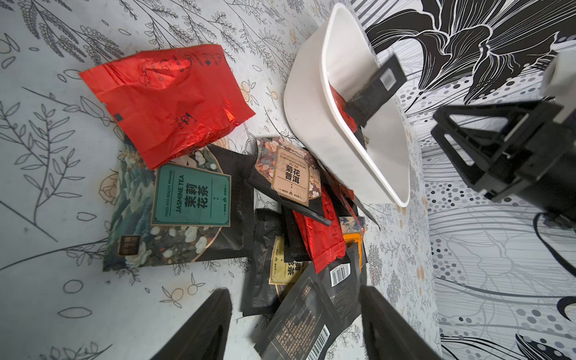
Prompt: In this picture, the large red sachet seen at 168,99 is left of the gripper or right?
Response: Left.

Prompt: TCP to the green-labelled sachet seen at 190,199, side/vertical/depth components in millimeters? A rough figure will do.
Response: 66 mm left, 18 mm up and 51 mm forward.

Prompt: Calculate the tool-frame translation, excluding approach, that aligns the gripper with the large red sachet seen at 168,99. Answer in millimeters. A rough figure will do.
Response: 73 mm left and 74 mm up.

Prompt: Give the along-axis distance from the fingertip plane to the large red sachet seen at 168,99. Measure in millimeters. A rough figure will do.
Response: Roughly 66 mm.

